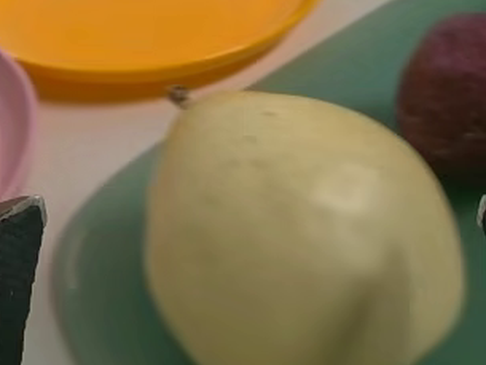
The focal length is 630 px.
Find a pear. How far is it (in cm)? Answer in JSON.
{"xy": [306, 260], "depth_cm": 12.6}
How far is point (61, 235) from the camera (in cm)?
21.5
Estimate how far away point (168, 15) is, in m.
0.33
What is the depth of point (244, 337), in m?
0.13
